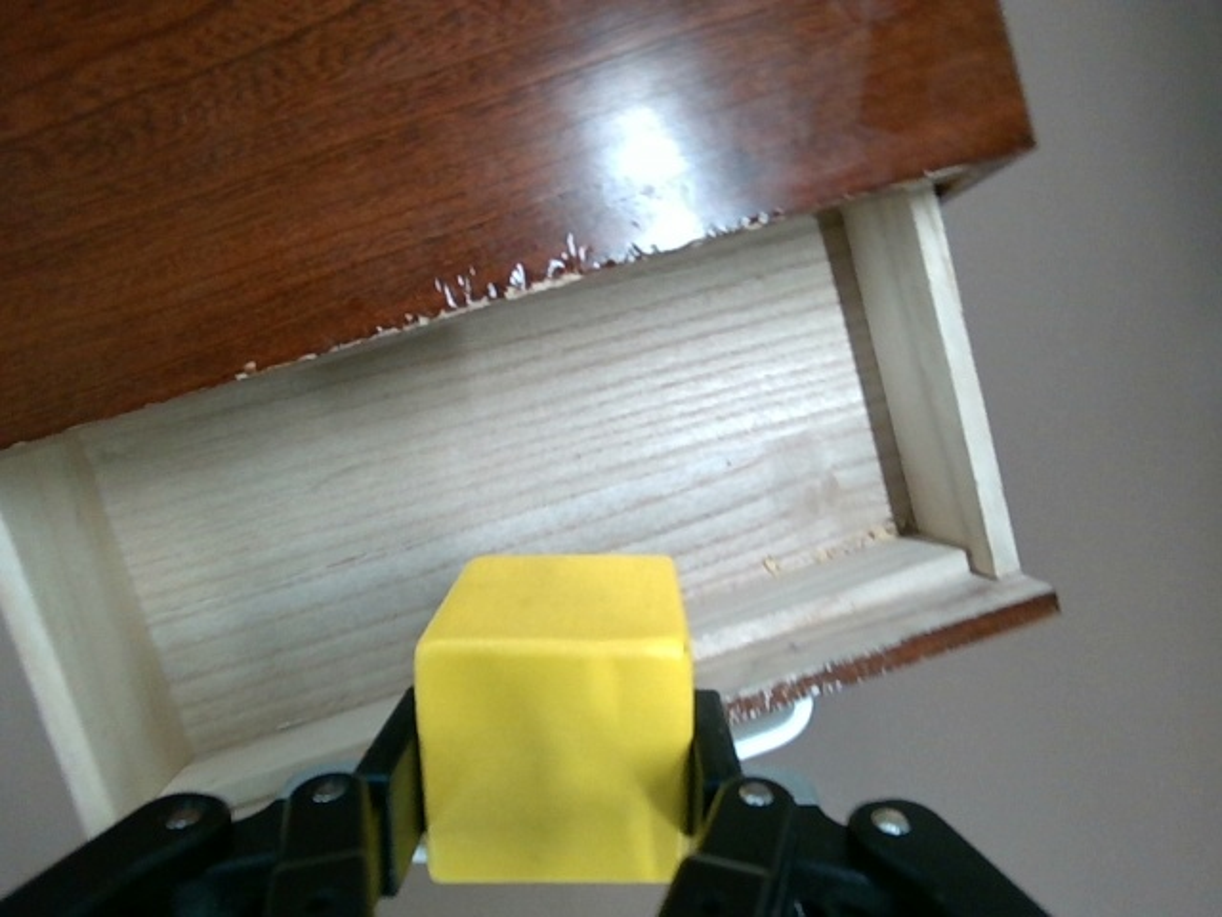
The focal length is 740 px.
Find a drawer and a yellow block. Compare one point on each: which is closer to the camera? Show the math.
Drawer: pixel (749, 405), depth ≈ 29.8 cm
Yellow block: pixel (554, 660), depth ≈ 12.7 cm
Depths: 12.7 < 29.8
Closer: yellow block
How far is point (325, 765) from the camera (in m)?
0.258
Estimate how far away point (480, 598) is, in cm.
14.8
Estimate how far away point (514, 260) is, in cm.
20.0
